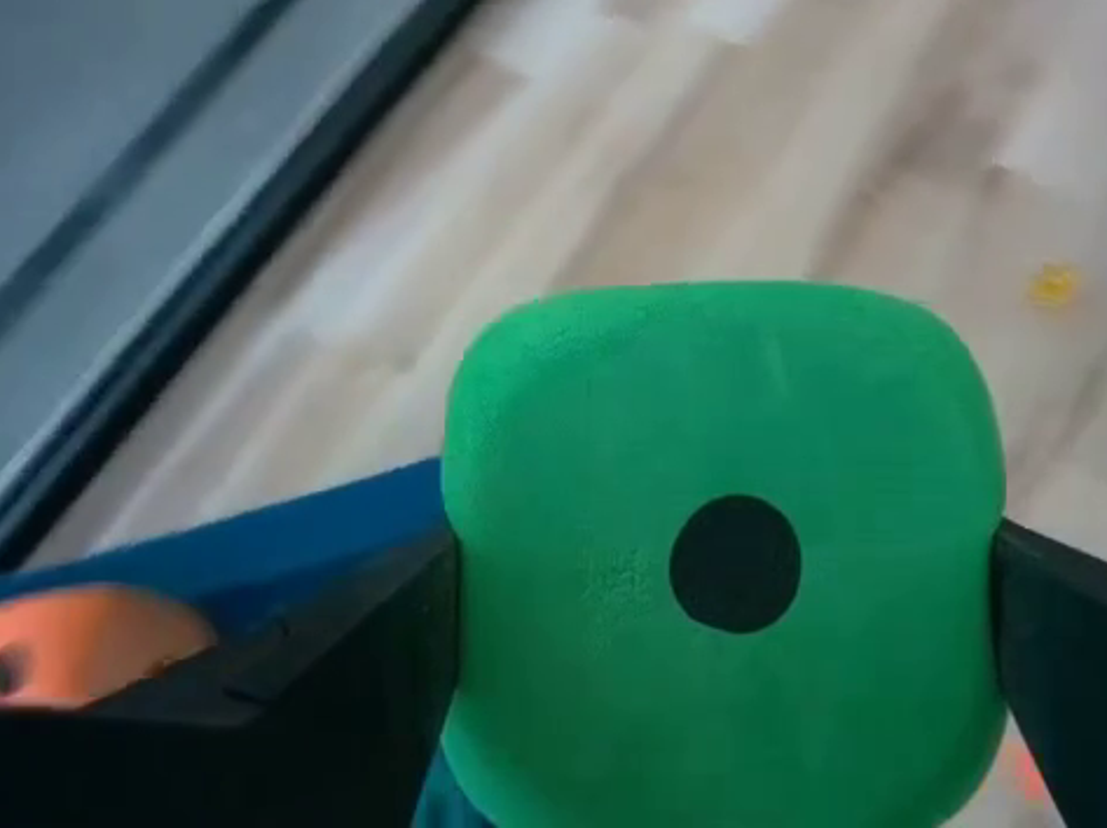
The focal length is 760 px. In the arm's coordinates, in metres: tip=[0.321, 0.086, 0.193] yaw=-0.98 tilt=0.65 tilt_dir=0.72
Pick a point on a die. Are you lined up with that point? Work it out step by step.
Die: at (724, 548)
Going straight down, the gripper lands at: (727, 545)
Offset right in the image ≈ -0.001 m
Offset up in the image ≈ -0.002 m
Image right, in the arm's axes = (cos(yaw), sin(yaw)) = (cos(-0.98), sin(-0.98)) = (0.557, -0.830)
Image up, in the arm's axes = (-sin(yaw), cos(yaw)) = (0.830, 0.557)
Move = offset right × image right + offset up × image up = -0.001 × (0.557, -0.830) + (-0.002) × (0.830, 0.557) = (-0.002, 0.000) m
New position = tip + move = (0.321, 0.086) + (-0.002, 0.000) = (0.319, 0.086) m
Length of the move = √((-0.002)² + 0.000²) = 0.002 m
Lined up (within 0.02 m)? 0.002 < 0.02, so yes
